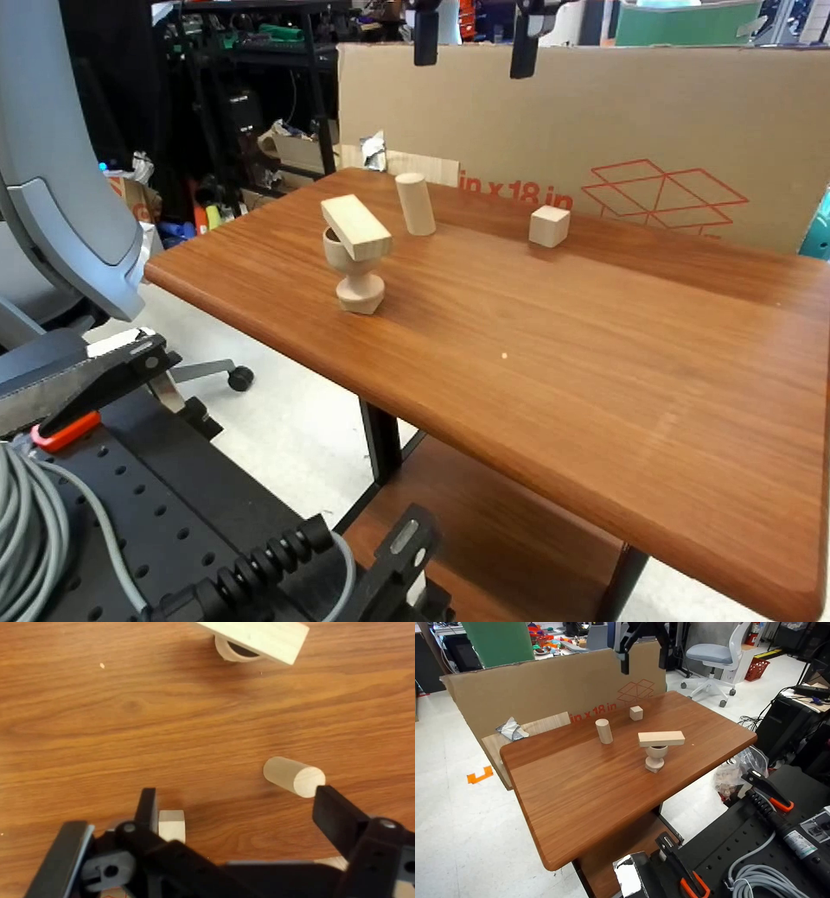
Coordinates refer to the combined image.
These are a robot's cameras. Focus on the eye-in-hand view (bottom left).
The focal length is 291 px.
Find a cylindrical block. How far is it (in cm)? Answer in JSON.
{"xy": [286, 774], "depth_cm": 29.4}
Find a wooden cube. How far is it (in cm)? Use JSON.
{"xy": [172, 827], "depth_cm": 31.5}
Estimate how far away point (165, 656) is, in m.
0.306
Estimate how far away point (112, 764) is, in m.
0.333
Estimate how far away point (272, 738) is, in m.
0.333
